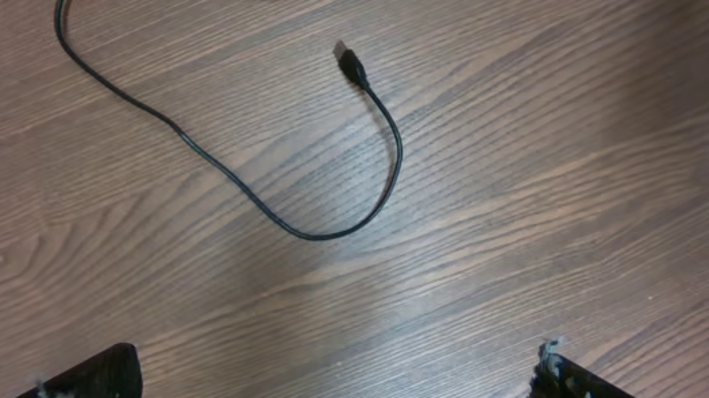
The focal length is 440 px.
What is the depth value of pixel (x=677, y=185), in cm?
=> roughly 40.4 cm
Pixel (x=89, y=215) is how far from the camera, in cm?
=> roughly 37.5 cm
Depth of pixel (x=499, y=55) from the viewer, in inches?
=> roughly 15.8 in
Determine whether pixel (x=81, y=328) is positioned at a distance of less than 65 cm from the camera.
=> yes
